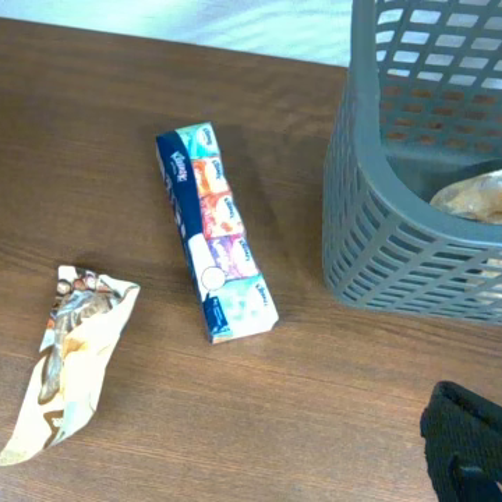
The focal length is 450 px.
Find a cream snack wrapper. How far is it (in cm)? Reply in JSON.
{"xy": [95, 297], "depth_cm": 47.9}
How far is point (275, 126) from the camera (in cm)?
64.8
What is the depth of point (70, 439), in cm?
47.2
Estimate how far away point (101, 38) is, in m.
0.718
